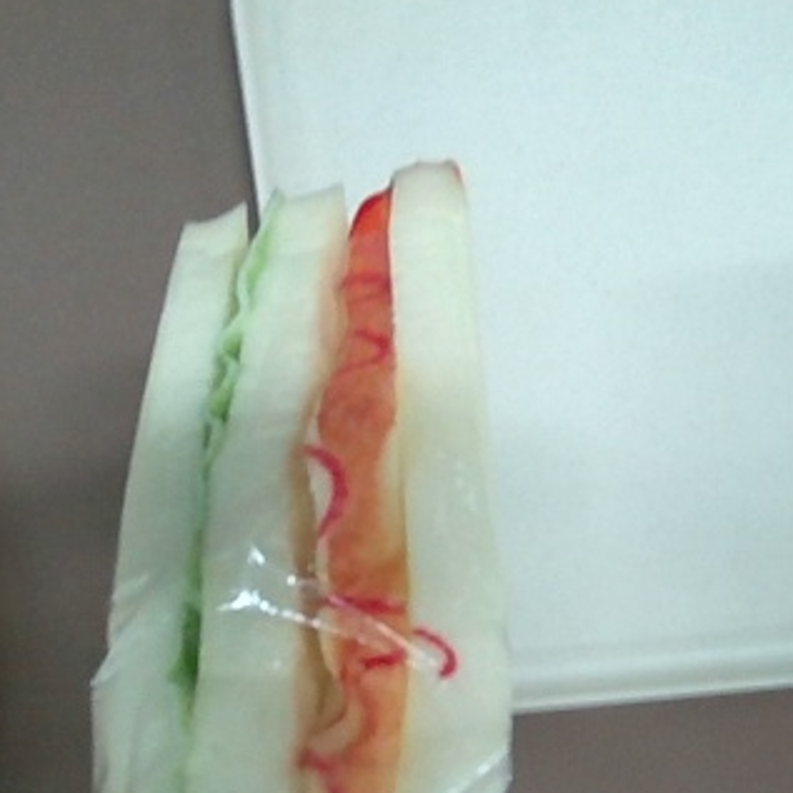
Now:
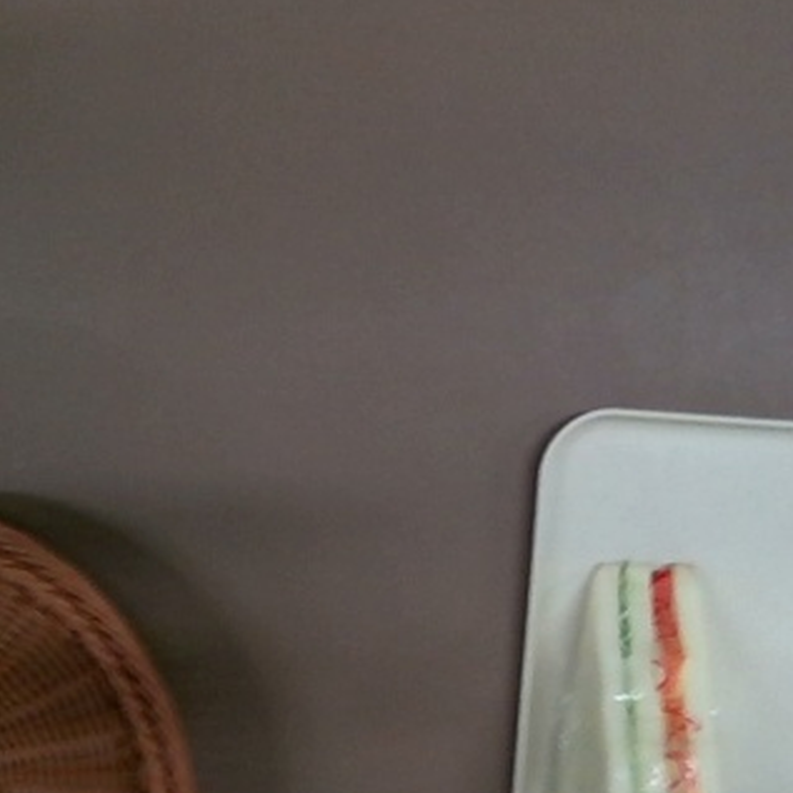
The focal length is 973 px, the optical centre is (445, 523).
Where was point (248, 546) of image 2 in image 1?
out of view
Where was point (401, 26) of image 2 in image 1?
out of view
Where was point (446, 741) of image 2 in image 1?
hidden
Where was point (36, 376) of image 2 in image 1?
out of view
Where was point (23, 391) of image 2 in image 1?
out of view
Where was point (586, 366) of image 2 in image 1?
out of view
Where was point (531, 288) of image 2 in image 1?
out of view
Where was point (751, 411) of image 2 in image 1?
out of view
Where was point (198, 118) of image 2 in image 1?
out of view
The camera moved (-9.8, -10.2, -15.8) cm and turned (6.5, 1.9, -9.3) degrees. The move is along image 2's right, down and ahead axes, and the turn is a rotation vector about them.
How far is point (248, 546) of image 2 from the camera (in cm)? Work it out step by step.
In image 1: out of view, so can't triangulate
Depth by eye: about 47.7 cm
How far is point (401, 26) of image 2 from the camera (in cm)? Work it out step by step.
In image 1: out of view, so can't triangulate
Depth by eye: about 44.6 cm
